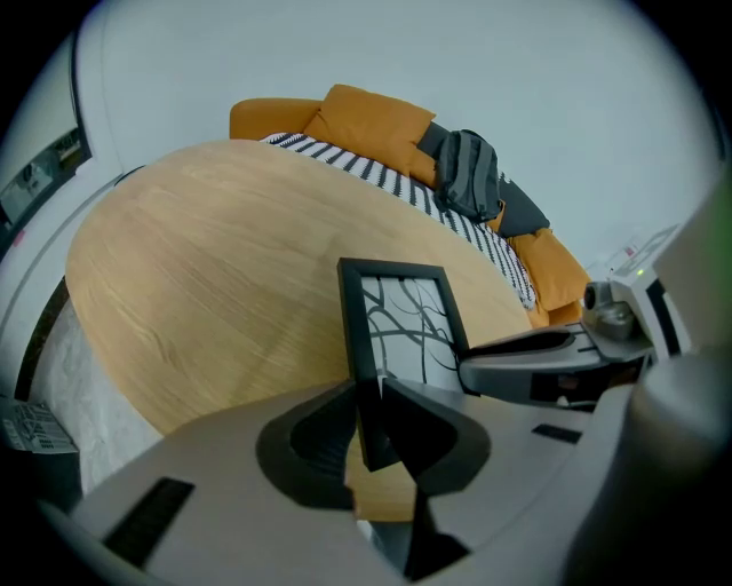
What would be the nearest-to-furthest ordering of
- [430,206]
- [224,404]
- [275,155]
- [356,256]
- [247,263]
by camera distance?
1. [224,404]
2. [247,263]
3. [356,256]
4. [275,155]
5. [430,206]

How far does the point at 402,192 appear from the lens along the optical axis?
0.544m

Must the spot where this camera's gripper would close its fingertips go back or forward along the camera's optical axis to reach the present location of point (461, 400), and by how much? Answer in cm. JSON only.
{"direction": "back", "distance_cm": 4.5}

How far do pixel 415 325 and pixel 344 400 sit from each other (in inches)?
2.95

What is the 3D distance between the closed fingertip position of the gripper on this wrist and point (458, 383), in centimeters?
6.9

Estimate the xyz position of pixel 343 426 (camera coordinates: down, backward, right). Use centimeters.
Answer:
(7.5, -8.3, -1.3)

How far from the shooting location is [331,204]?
0.254 meters

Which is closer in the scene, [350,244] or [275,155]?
[350,244]

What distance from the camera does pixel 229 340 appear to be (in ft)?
0.380

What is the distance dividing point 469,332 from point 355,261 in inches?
7.66

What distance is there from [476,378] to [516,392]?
31 mm

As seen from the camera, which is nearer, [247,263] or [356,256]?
[247,263]

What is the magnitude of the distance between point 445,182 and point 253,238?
2.436 ft

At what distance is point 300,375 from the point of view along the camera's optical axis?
0.125 metres

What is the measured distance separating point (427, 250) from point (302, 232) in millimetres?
200

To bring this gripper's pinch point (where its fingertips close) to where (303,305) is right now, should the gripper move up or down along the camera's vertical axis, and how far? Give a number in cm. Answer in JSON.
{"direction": "up", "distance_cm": 4.2}

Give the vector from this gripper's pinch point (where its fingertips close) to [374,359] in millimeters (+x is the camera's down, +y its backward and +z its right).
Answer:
(-8, -4, -3)

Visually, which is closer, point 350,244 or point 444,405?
point 444,405

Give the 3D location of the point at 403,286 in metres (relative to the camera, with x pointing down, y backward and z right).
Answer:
(-0.005, -0.138, 0.029)

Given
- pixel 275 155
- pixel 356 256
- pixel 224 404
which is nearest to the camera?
pixel 224 404

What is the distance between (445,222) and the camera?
0.563 m

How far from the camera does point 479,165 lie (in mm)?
601

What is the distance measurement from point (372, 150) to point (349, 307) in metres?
0.775

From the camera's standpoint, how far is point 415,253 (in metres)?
0.264

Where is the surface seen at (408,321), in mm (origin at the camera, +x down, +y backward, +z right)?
(22, -130, 32)

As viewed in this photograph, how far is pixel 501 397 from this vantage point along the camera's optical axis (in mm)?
91

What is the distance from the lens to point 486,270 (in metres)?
0.338
